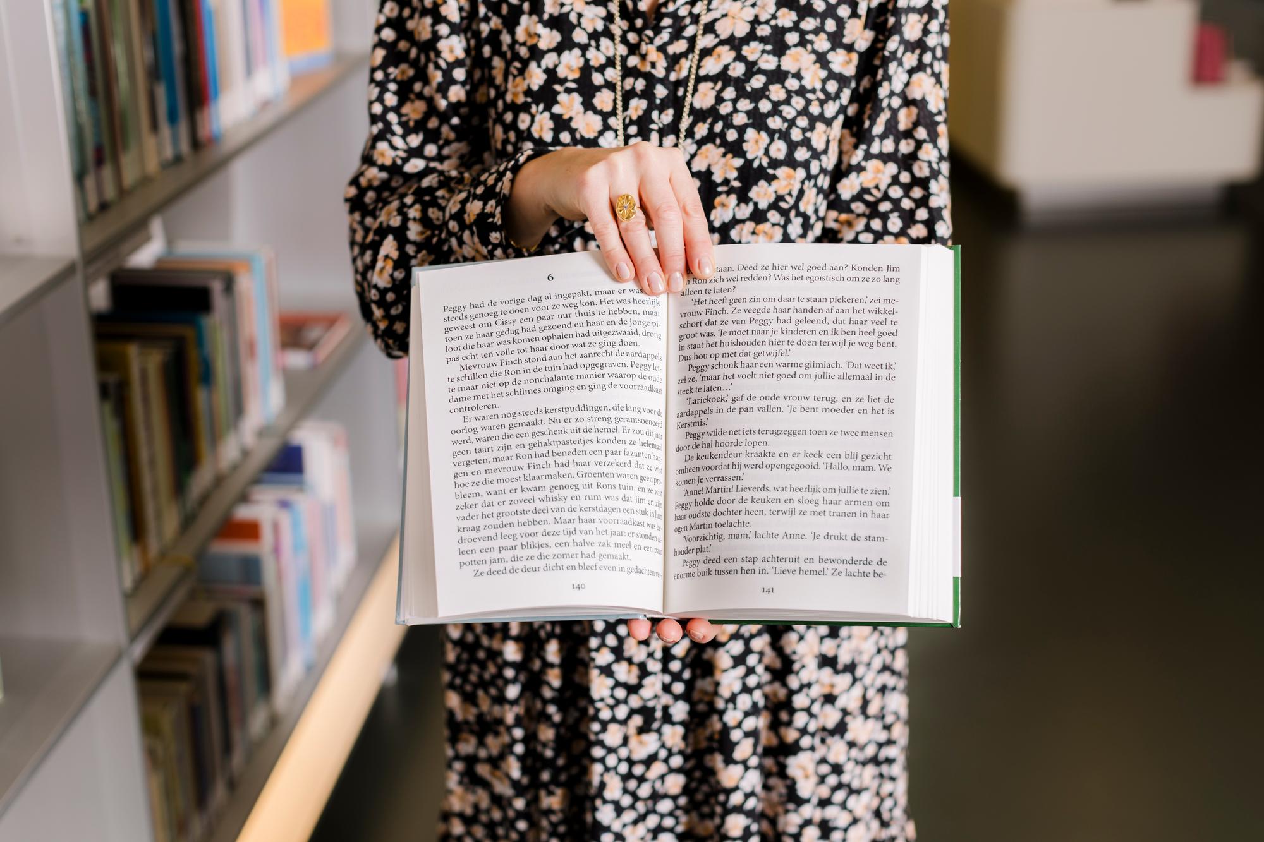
1. 8 centimeters of clearance, enough for the book page at (x=794, y=433)? Yes or no?
No.
2. Looking at this photo, what's the depth of the book page at (x=794, y=433)? Use cm. Tell me briefly.
Somewhere near 102.3 centimeters.
3. What's the span of the open book at (x=685, y=441) along its longest direction? Use cm. Tell me briefly.
Probably 30.3 centimeters.
